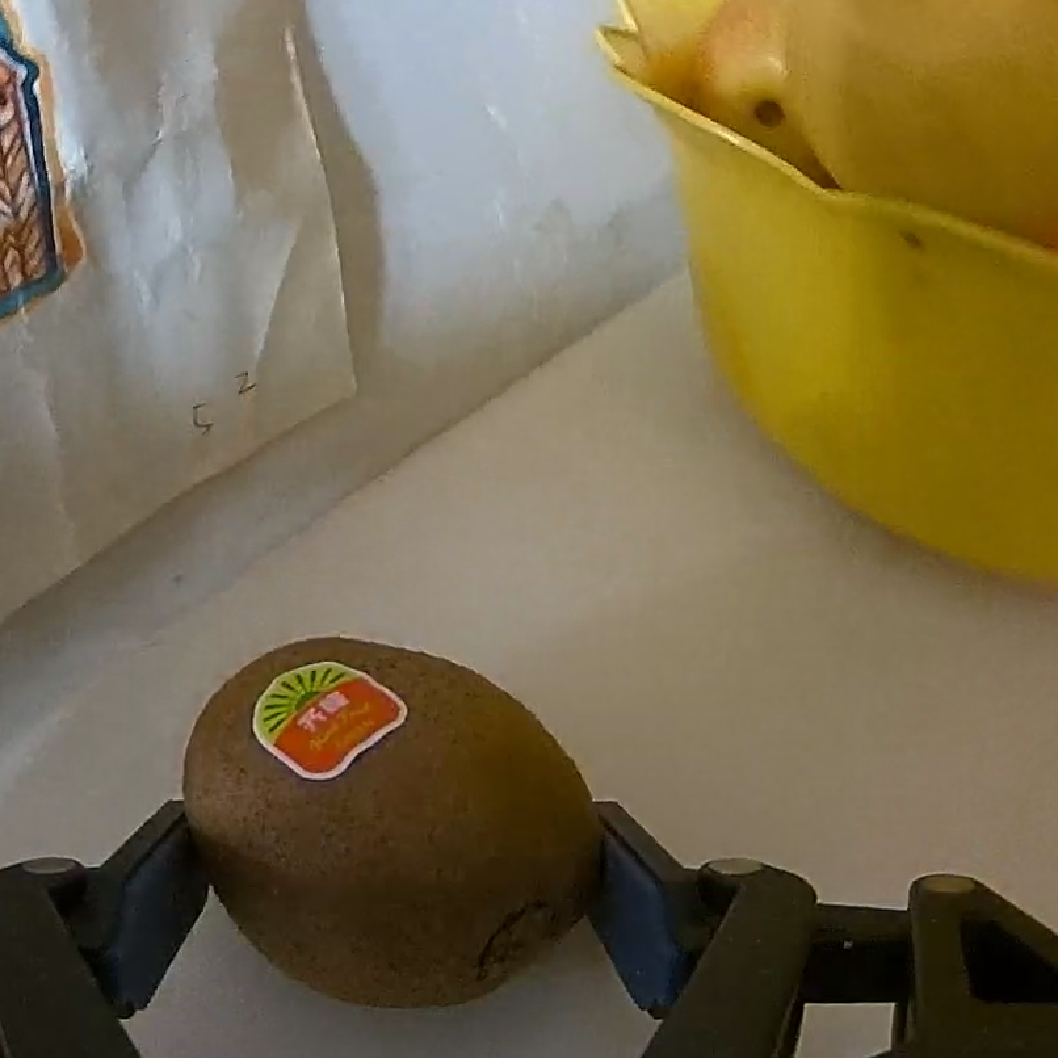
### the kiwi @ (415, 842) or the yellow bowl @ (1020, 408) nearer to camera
That's the kiwi.

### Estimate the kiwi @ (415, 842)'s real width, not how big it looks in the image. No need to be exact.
Just about 45mm.

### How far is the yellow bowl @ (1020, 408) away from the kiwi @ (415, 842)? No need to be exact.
It comes to 122mm.

